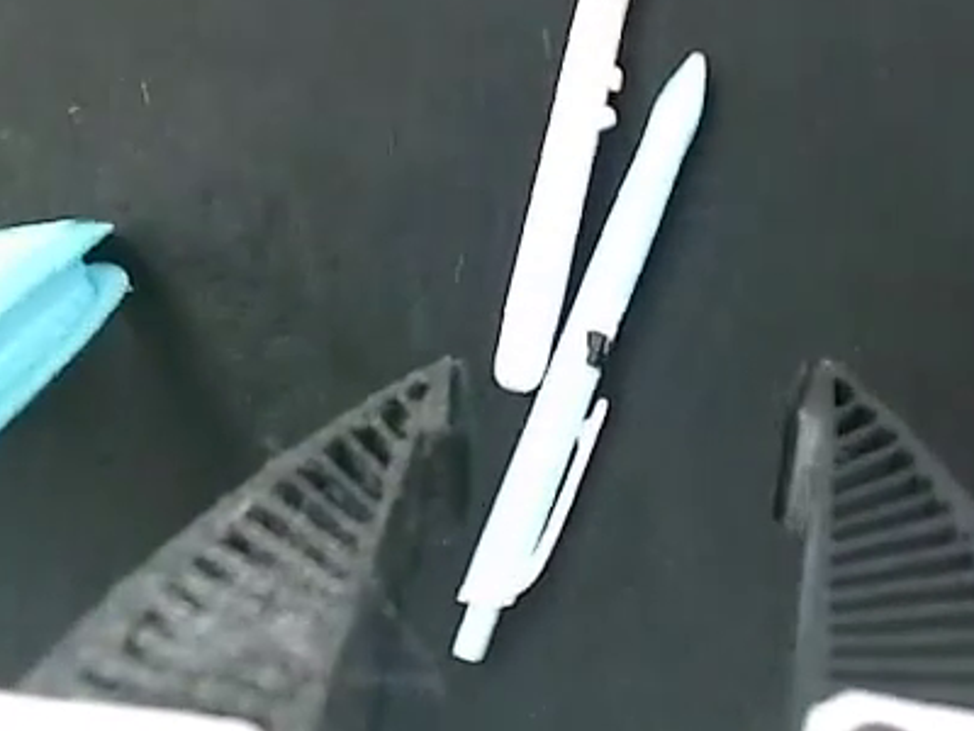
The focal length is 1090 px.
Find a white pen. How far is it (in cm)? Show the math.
Location: (544, 476)
Endpoints: (470, 662), (705, 64)
Size in pixels = √((705 − 470)² + (662 − 64)²) = 643 px
Physical size ≈ 14.2 cm
Distance = focal length × physical size ÷ size in pixels = 1090 × 14.2 ÷ 643 = 24.1 cm
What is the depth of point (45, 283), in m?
0.243
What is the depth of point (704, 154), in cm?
25.4
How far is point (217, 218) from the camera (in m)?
0.274
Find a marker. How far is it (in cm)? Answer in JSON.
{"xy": [588, 81], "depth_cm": 26.4}
